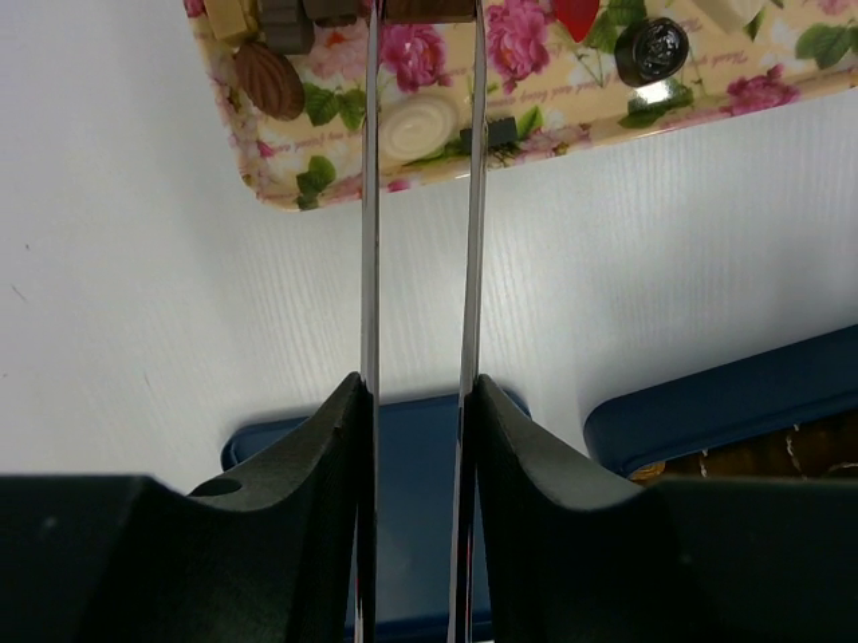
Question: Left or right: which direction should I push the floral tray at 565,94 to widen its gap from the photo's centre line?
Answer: right

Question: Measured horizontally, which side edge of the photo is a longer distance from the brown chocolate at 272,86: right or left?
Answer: right

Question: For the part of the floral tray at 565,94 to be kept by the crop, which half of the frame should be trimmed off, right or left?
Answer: left

